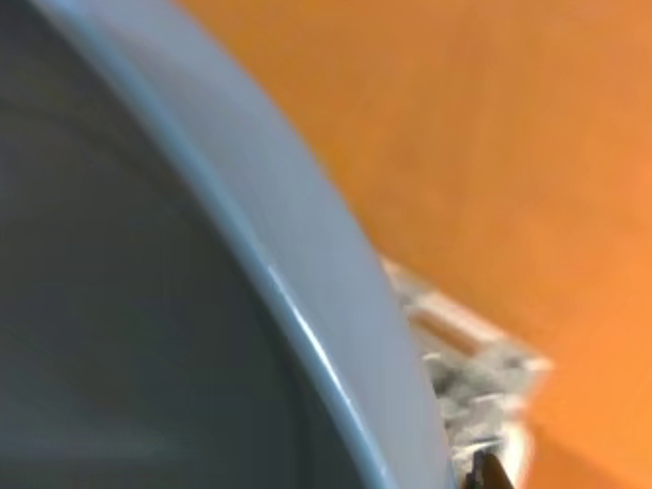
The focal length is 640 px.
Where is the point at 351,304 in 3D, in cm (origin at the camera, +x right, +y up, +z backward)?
(0.3, -0.7, -7.6)

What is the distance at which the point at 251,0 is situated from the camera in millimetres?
470

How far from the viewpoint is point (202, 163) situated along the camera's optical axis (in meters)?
0.064

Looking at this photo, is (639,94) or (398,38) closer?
(639,94)

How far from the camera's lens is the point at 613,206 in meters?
0.427

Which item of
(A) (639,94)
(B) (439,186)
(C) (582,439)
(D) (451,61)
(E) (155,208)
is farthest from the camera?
(C) (582,439)

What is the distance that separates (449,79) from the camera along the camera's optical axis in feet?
1.433

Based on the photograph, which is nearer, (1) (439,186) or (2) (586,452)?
(1) (439,186)

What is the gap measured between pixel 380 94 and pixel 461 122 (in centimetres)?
6.2

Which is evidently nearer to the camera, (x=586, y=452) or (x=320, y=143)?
(x=320, y=143)

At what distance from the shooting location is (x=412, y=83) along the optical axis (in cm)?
44.9

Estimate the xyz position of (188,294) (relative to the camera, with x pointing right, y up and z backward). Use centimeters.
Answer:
(-2.5, -1.0, -12.6)

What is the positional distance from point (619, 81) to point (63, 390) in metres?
0.368

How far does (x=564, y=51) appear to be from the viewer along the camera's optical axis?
39.4 cm

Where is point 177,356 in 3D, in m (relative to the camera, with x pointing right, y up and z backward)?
(-0.029, -0.023, -0.134)

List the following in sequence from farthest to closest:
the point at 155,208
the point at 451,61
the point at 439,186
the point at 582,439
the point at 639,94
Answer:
the point at 582,439, the point at 439,186, the point at 451,61, the point at 639,94, the point at 155,208

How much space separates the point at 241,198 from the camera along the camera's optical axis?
0.215 ft

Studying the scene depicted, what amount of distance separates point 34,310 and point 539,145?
0.364m

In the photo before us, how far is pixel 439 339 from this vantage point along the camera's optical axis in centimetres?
48.7

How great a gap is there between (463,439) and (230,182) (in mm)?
431

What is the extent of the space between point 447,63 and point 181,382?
13.84 inches

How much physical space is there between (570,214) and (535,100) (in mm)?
87

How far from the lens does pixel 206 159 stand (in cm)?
6.4
